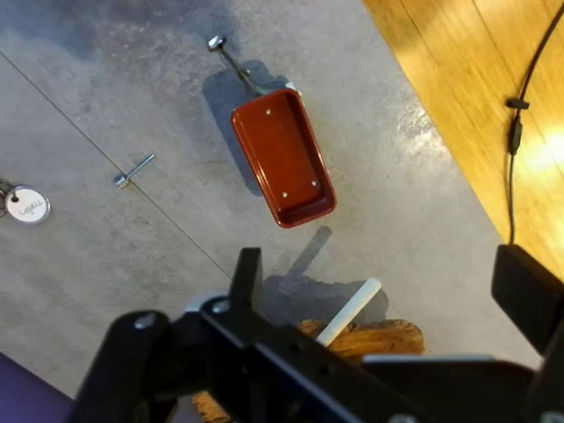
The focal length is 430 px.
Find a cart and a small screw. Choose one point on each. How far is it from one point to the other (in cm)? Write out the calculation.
Cart: at (284, 155), depth ≈ 33.9 cm
Small screw: at (134, 172), depth ≈ 34.5 cm
Offset in the image plane ≈ 12.1 cm
Depth offset = 34.5 - 33.9 = 0.6 cm
Distance = √(offset in the image plane² + depth offset²) = √(12.1² + 0.6²) = 12.1 cm
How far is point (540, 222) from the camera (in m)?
1.230
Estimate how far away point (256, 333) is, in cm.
9.7
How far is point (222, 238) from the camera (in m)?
0.380
